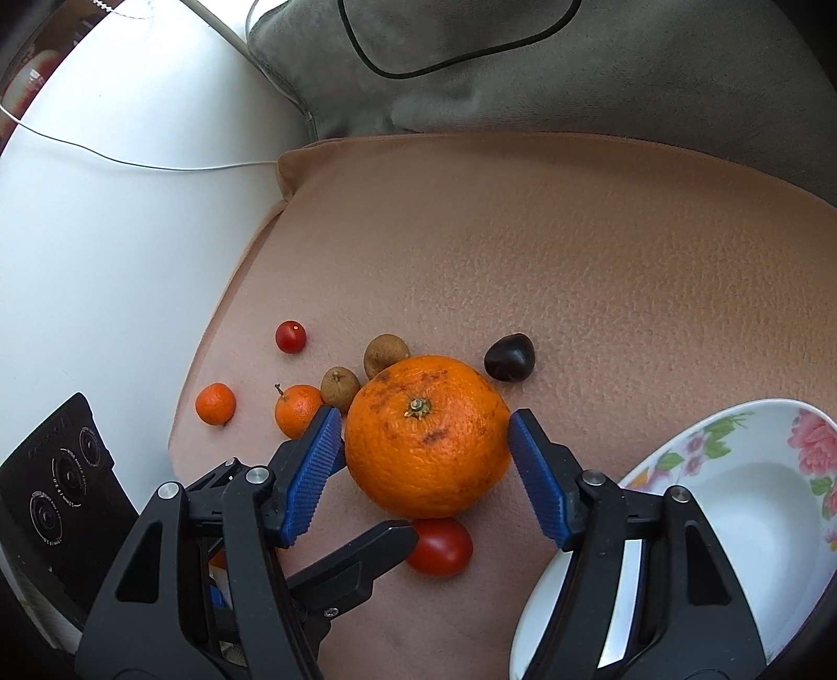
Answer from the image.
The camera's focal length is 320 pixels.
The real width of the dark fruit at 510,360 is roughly 2.4 cm.
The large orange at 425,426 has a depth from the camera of 11.3 cm.
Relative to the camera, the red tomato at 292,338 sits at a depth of 22.7 cm.
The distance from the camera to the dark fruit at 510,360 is 14.2 cm.
